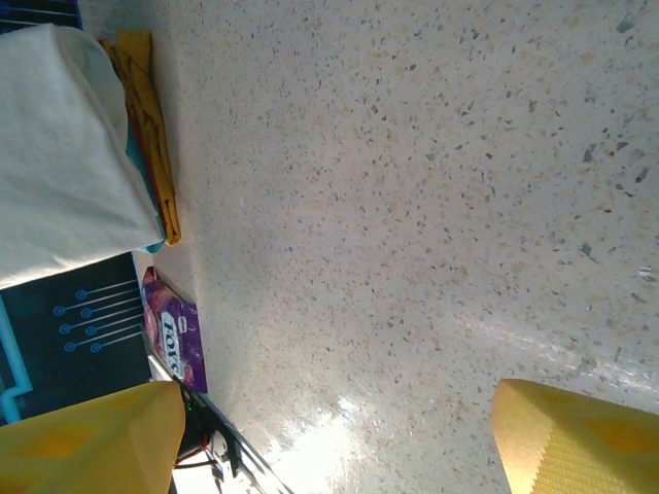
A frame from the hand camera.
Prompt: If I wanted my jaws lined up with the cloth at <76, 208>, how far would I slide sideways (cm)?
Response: 23.2 cm left

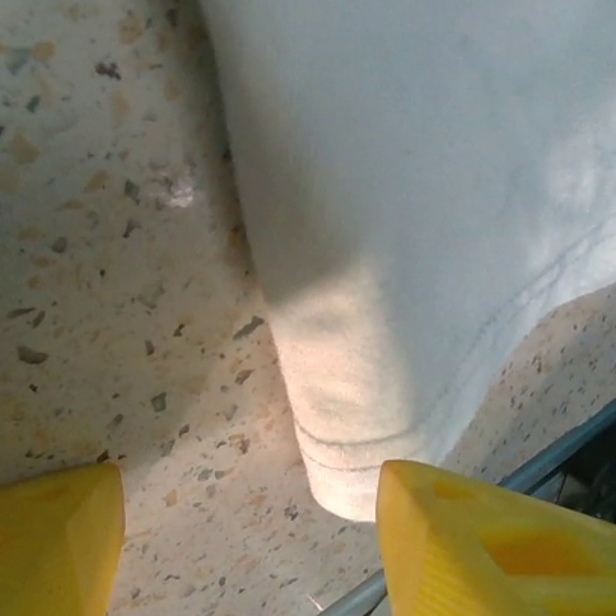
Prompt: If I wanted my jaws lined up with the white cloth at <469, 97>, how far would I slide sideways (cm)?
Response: 3.4 cm right

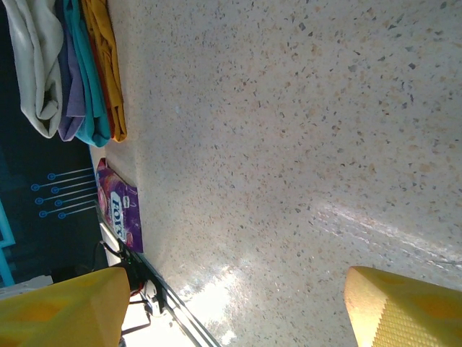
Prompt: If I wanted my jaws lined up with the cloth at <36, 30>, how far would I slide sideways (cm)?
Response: 24.2 cm left

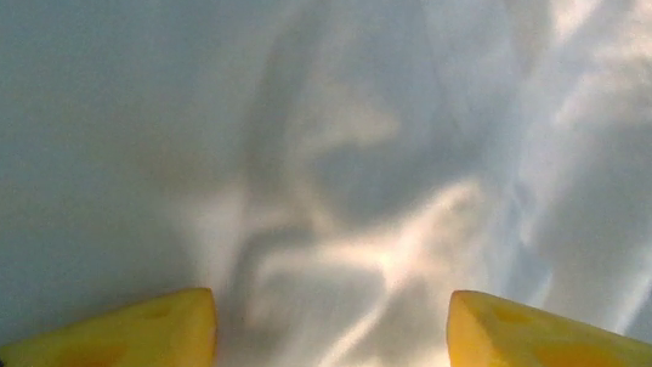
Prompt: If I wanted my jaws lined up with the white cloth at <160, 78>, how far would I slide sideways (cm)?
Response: 3.2 cm left

